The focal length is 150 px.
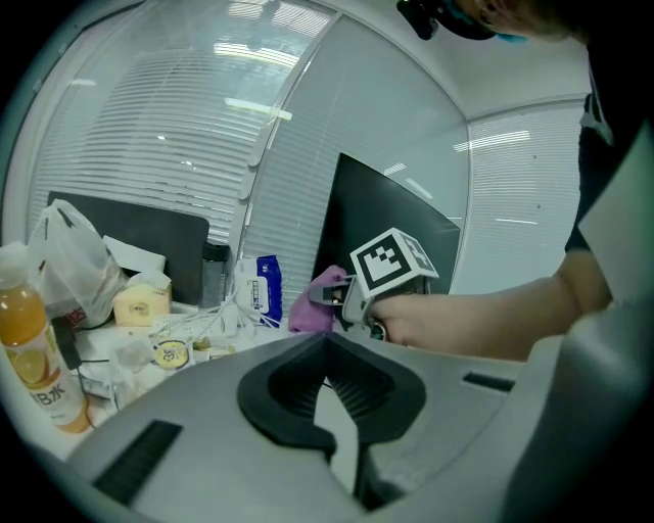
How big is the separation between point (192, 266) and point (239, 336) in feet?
0.701

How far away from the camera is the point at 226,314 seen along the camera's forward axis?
0.909 feet

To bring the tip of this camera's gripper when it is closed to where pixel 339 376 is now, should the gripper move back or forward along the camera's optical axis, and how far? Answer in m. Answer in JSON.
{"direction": "back", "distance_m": 0.023}

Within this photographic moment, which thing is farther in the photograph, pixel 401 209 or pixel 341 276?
pixel 401 209

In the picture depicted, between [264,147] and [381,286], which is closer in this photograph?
[381,286]

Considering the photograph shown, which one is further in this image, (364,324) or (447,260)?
(447,260)

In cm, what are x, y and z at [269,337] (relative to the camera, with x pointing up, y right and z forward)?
(-19.5, -14.5, 34.9)

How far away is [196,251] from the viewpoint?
319 mm

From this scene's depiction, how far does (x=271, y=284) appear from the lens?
379mm

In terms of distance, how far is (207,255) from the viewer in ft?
1.008

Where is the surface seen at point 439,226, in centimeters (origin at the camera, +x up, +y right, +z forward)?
(11.9, 39.8, 47.0)

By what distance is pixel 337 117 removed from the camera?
42.6 centimetres

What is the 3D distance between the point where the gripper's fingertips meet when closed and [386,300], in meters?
0.097

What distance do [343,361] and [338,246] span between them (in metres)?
0.272

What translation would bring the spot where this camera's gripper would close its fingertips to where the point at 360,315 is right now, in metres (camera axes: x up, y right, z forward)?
(-0.014, 0.032, 0.069)

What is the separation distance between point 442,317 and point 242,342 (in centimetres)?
37.1

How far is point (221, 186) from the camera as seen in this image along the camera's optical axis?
34.1 centimetres

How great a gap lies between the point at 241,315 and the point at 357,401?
1.234ft

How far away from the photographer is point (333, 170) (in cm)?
46.4

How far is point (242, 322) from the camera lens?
1.109 ft

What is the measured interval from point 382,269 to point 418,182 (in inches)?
27.54

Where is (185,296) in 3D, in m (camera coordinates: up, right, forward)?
(-0.098, -0.375, 0.318)

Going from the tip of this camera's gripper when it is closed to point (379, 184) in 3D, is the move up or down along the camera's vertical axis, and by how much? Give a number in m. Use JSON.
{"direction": "up", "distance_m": 0.245}

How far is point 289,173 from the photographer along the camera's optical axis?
413mm

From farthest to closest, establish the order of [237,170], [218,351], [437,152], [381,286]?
[437,152] → [237,170] → [218,351] → [381,286]

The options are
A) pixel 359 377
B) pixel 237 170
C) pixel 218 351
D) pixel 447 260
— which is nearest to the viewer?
pixel 359 377

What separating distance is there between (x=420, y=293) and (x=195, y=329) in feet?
1.311
